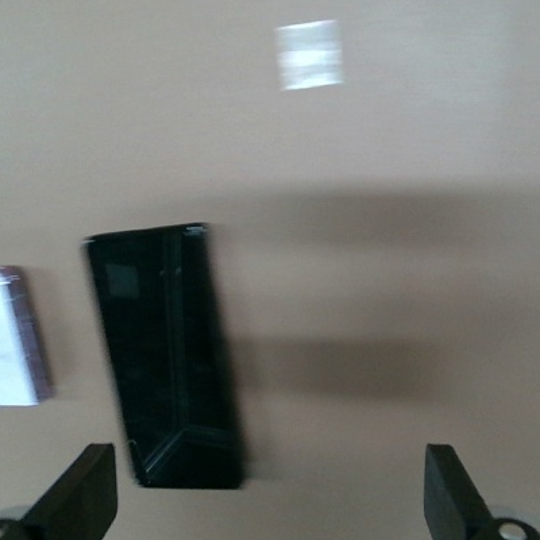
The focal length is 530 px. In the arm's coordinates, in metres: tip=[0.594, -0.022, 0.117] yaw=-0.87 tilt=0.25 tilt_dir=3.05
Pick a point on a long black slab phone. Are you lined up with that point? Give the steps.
Long black slab phone: at (166, 350)
Spot straight below the gripper: (326, 312)
Offset right in the image ≈ -0.088 m
Offset up in the image ≈ -0.022 m
Image right, in the arm's axes = (cos(yaw), sin(yaw)) = (cos(-0.87), sin(-0.87)) = (0.645, -0.764)
Image up, in the arm's axes = (-sin(yaw), cos(yaw)) = (0.764, 0.645)
Move = offset right × image right + offset up × image up = -0.088 × (0.645, -0.764) + (-0.022) × (0.764, 0.645) = (-0.074, 0.053) m
Goal = tip + move = (0.594, -0.022) + (-0.074, 0.053) = (0.520, 0.031) m
Distance to move = √((-0.074)² + 0.053²) = 0.091 m
Lined up (within 0.02 m)? 0.091 ≥ 0.02, so no
